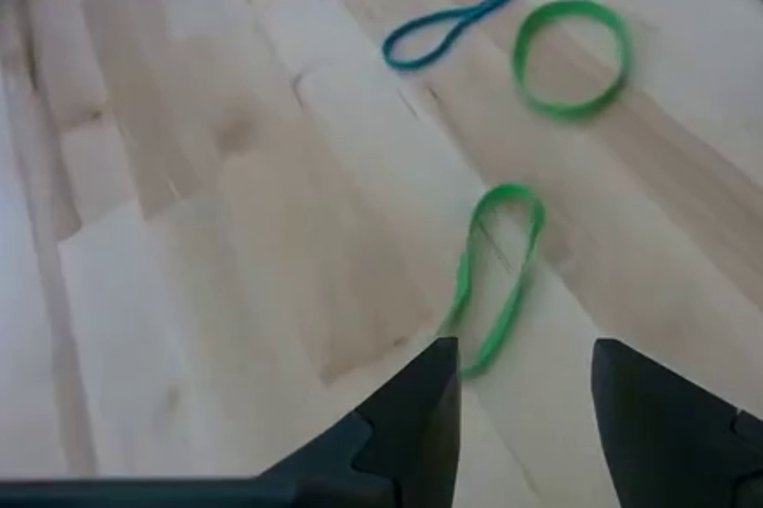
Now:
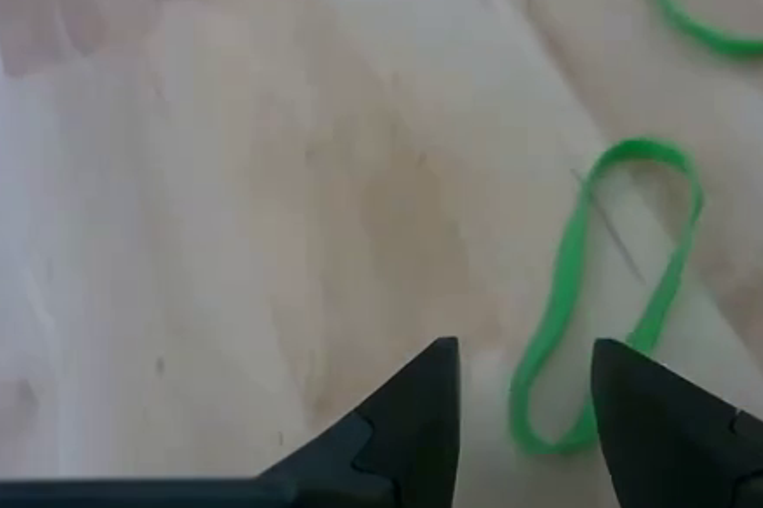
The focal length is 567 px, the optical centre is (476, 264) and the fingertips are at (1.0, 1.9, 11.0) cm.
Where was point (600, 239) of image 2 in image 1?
[485, 249]
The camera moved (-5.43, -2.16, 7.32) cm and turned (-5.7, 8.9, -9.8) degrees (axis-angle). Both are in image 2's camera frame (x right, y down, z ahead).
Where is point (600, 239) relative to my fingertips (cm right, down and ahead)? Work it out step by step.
Same point in image 1: (485, 249)
Lens distortion: small
Without the rotation = (485, 249) rotated by (5.7, -8.9, 9.8) degrees = (404, 186)
Disparity in x = 404 − 600 = -196 px
Pixels from centre = 404 − 476 = -72 px
Depth = (focal length × move right − pixels from centre × move ahead) ÷ disparity = (567 × (-5.43) − (-72) × 7.32) ÷ (-196) = (-3078.81 − (-527.04)) ÷ (-196) = -2551.77 ÷ (-196) = 13.0 cm
Right of the camera = (x − centre x) × depth ÷ focal length = (600 − 476) × 13.0 ÷ 567 = 2.8 cm
Down from the camera = (y − centre y) × depth ÷ focal length = (239 − 264) × 13.0 ÷ 567 = -0.6 cm
From the fingertips = (right, down, depth) − fingertips = (2.8, -0.6, 13.0) − (1.0, 1.9, 11.0) = (1.8, -2.5, 2.0) cm
Between the fingers? no
